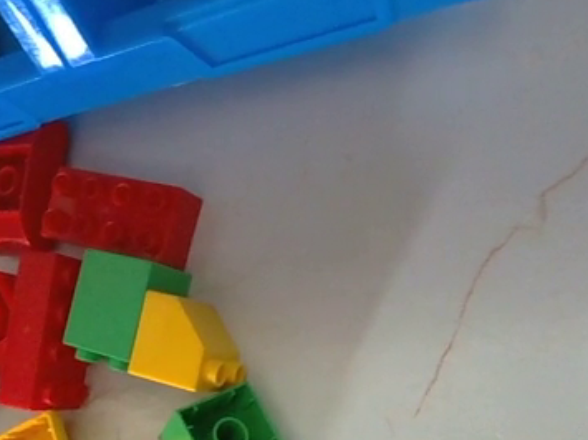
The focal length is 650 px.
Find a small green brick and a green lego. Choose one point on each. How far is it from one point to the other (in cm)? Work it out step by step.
Small green brick: at (116, 282), depth: about 24.6 cm
Green lego: at (222, 439), depth: about 24.0 cm
Offset across the image: about 7.0 cm
Depth offset = 24.6 - 24.0 = 0.6 cm
Straight-line distance = sqrt(offset across the image^2 + depth offset^2) = sqrt(7.0^2 + 0.6^2) = 7.0 cm
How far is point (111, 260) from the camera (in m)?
0.248
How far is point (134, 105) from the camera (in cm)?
29.3
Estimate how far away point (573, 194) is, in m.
0.216
